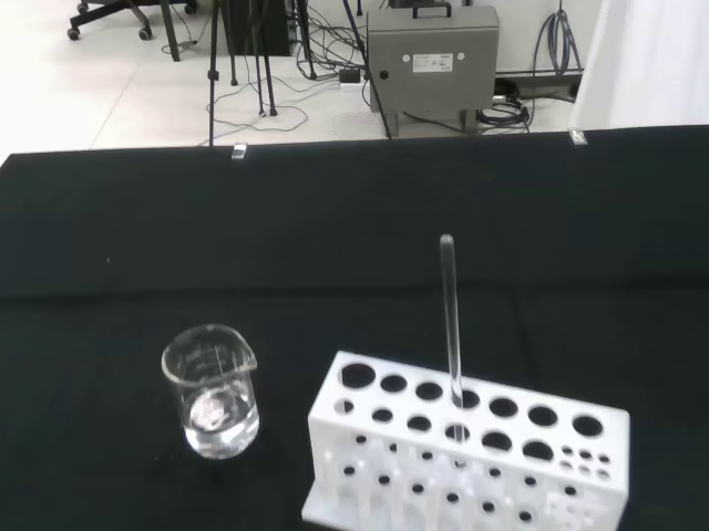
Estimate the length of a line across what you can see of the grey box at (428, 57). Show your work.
True span ≈ 43.5 cm
Endpoints: (369, 60), (497, 55)
Apparent span = sqrt((497 - 369)^2 + (60 - 55)^2) = 128 px
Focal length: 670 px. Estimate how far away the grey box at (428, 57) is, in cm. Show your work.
Distance = focal length * true span / apparent span = 670 * 43.5 / 128 = 227.7 cm
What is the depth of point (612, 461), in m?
0.471
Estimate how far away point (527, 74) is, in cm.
266.8
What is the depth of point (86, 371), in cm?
67.5
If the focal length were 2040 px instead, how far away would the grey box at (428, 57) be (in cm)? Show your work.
Distance = focal length * true span / apparent span = 2040 * 43.5 / 128 = 693.3 cm
